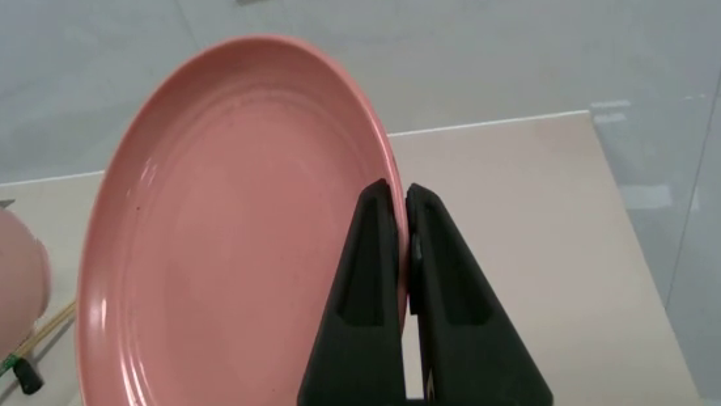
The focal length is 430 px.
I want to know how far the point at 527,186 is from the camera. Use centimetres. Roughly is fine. Roughly 53 cm from the viewpoint.
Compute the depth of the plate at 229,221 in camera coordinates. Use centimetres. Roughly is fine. Approximately 17 cm.
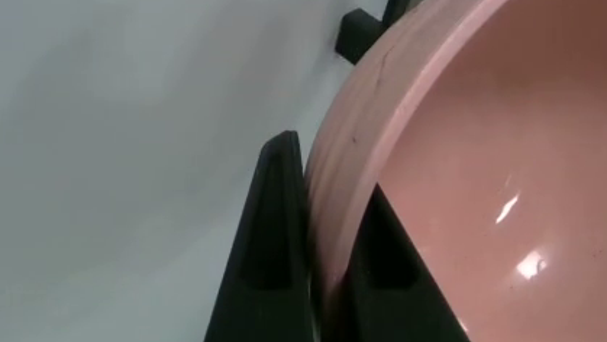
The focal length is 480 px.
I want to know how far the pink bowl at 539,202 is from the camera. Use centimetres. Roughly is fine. Roughly 16 cm from the viewpoint.
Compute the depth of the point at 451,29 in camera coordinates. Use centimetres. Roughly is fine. Approximately 8 cm.
